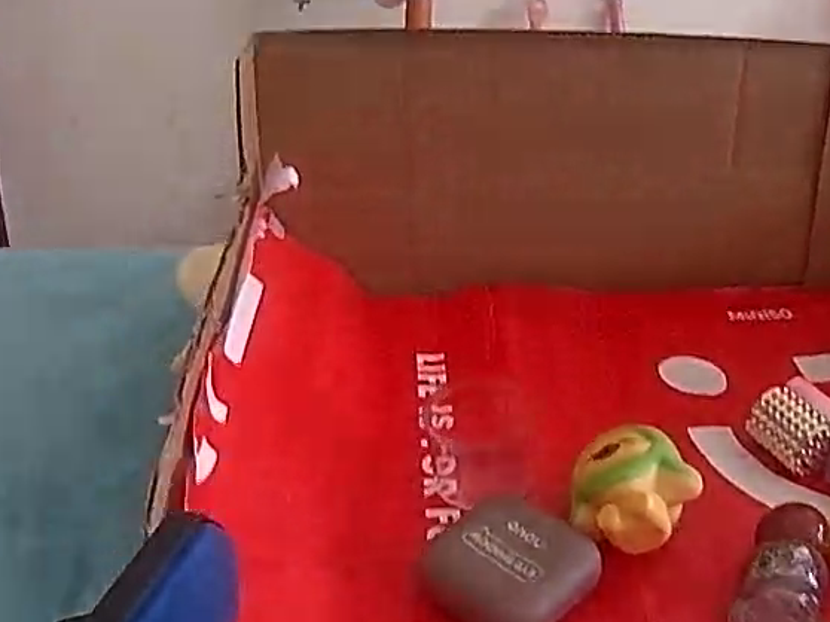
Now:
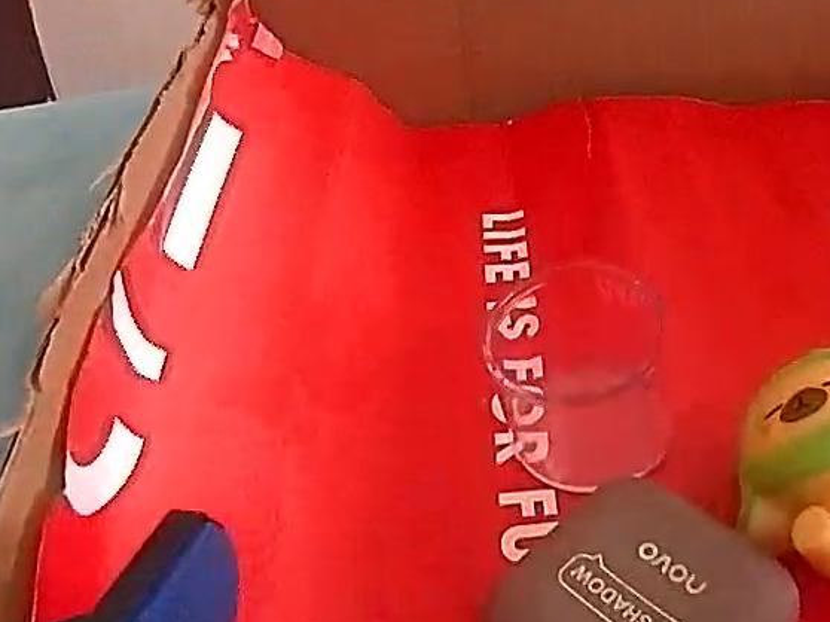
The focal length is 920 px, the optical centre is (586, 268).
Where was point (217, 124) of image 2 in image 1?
[250, 278]
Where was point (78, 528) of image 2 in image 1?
[195, 482]
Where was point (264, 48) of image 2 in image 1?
[275, 231]
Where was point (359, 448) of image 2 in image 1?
[341, 479]
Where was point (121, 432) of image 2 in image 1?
[206, 445]
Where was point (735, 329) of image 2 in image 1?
[578, 429]
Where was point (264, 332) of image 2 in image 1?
[283, 407]
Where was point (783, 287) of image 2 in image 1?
[612, 406]
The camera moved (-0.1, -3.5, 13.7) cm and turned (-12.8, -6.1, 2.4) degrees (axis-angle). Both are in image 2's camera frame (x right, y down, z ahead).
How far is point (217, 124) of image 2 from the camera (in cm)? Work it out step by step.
In image 1: (250, 278)
Lens distortion: too large to triangulate
Estimated depth ≈ 24.3 cm
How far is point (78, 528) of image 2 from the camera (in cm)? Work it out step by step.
In image 1: (195, 482)
Lens distortion: too large to triangulate
Estimated depth ≈ 13.5 cm
